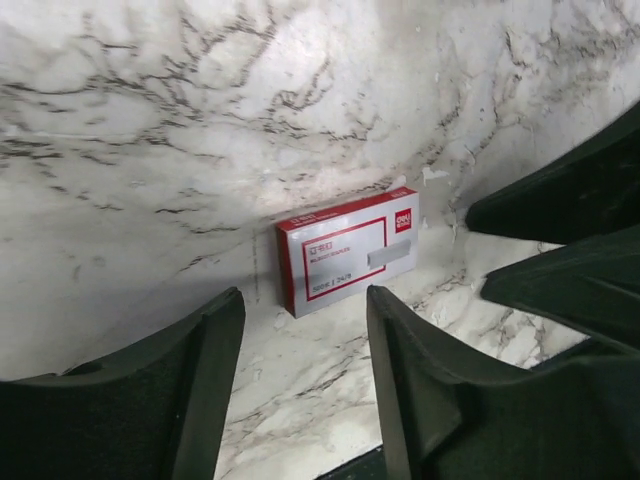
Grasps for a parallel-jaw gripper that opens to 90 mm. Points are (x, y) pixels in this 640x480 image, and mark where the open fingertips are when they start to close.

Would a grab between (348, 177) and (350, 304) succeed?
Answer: Yes

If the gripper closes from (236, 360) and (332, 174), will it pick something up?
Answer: No

